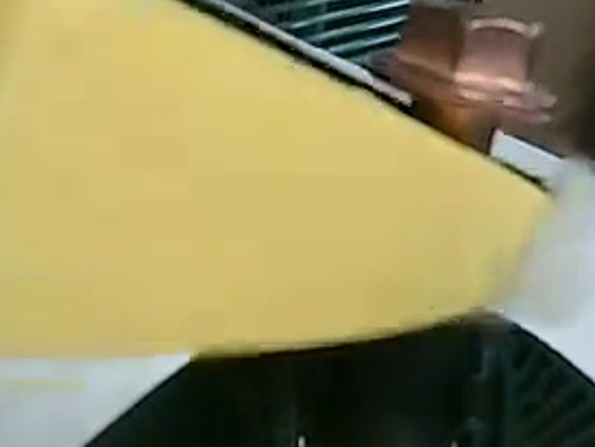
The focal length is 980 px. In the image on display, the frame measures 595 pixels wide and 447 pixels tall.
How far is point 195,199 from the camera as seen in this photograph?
0.235 ft

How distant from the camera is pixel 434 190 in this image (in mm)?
92

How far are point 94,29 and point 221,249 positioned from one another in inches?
0.79

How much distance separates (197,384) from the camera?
111mm

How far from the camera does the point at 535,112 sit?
0.10 meters

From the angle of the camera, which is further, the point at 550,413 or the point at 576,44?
the point at 576,44

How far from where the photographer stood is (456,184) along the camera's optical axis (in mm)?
95

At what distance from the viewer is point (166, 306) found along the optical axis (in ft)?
0.24

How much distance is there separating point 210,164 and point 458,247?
3.6 centimetres

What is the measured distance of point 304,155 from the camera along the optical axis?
7.7cm

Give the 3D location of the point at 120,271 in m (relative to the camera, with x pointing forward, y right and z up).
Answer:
(0.069, -0.012, -0.003)

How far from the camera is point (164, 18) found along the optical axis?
65mm

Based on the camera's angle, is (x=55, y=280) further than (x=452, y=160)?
No

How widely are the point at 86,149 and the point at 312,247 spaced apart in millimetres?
23

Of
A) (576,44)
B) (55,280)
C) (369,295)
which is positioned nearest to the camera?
(55,280)

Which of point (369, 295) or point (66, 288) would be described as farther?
point (369, 295)

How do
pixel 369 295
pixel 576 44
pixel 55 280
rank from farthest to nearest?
pixel 576 44 → pixel 369 295 → pixel 55 280

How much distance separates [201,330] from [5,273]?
17 millimetres

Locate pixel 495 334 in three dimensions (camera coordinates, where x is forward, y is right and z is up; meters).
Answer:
(0.119, 0.024, -0.014)

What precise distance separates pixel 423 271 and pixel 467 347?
2.7cm

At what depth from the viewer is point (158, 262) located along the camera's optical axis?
0.07 metres

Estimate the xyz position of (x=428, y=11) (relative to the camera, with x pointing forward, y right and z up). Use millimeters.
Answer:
(104, 14, 23)
